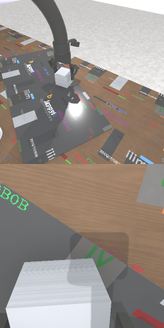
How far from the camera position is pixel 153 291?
0.615 ft

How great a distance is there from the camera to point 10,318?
101mm

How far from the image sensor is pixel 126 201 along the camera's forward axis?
0.153m

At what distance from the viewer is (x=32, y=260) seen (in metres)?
0.158

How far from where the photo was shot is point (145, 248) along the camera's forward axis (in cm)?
17.1

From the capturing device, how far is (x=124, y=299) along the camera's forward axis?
0.186 metres

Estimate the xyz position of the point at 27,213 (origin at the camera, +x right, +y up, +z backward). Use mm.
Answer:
(-45, 26, -143)

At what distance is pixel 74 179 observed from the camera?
142 millimetres

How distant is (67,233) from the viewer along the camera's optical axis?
0.153 m

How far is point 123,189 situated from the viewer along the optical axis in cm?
14.9
